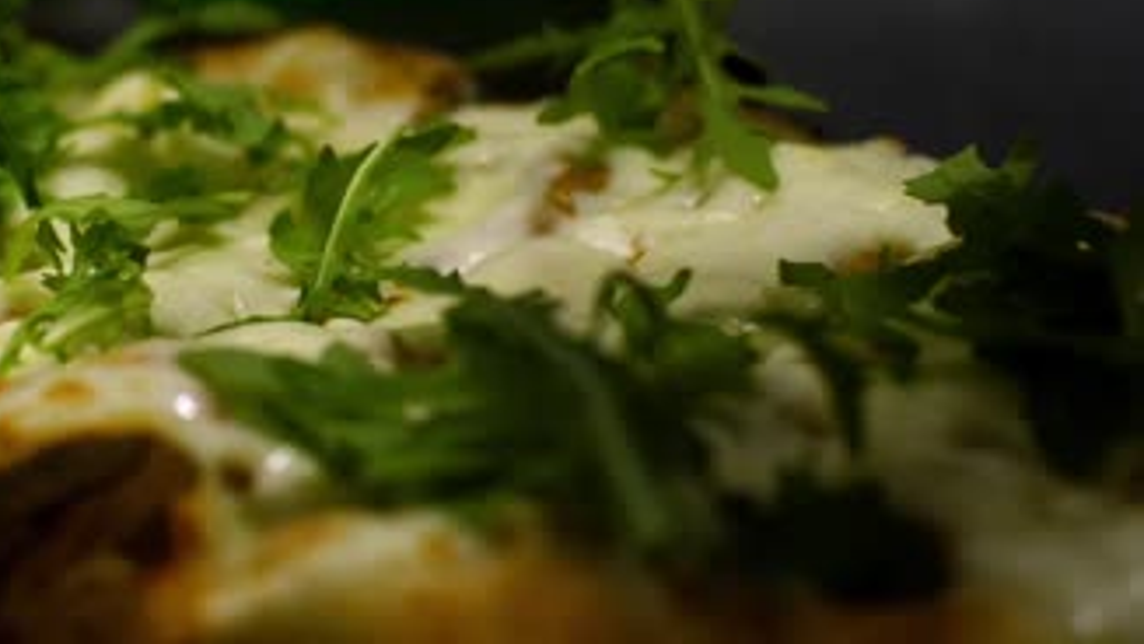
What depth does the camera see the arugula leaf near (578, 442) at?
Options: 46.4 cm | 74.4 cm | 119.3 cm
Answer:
46.4 cm
